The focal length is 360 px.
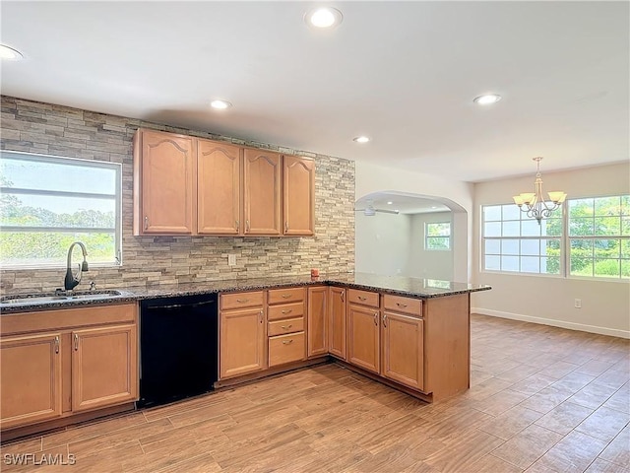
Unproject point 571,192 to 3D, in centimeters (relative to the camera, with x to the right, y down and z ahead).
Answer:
(395, -68, 551)

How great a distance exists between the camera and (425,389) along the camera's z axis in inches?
114

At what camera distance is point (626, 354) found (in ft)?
14.0

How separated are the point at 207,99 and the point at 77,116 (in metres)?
1.18

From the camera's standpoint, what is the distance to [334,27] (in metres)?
1.85

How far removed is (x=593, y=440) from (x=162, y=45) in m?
3.67

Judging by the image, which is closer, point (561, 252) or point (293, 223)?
point (293, 223)

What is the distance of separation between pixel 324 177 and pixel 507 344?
3221 mm

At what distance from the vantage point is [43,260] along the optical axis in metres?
2.93

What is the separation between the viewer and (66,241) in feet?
9.98

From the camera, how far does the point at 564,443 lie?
7.68 ft

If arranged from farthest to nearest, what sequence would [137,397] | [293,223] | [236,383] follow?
[293,223]
[236,383]
[137,397]

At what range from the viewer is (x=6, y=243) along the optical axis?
2797mm

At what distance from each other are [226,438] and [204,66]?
2.44 metres

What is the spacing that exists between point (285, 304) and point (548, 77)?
2815 mm

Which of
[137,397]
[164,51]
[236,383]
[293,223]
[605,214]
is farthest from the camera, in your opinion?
[605,214]

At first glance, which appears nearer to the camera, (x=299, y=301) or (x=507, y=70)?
(x=507, y=70)

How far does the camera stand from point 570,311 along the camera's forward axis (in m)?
5.53

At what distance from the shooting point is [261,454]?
222cm

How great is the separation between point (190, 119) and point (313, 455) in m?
2.93

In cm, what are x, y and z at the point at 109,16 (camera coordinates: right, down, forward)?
(-102, -109, 177)

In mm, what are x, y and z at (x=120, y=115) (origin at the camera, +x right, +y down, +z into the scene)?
(-1748, -1084, 3215)

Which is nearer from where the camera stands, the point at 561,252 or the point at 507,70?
the point at 507,70
